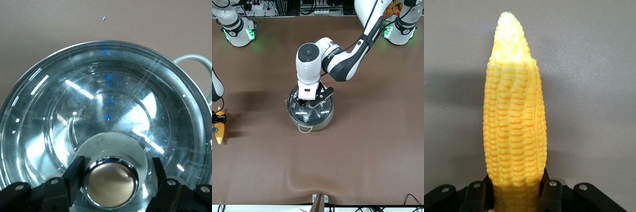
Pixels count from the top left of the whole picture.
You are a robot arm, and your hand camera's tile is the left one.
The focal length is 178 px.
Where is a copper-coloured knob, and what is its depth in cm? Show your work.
Location: (110, 181)
Endpoints: (86, 191), (136, 178)
Size in the image = √((136 − 86)² + (191 − 178)²) = 52 px
True size ≈ 4.2 cm
Depth = focal length × true size / size in the image = 178 × 4.2 / 52 = 14.4 cm
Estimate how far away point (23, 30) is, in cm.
29.2
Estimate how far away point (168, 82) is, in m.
0.210
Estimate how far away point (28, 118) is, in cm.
20.9
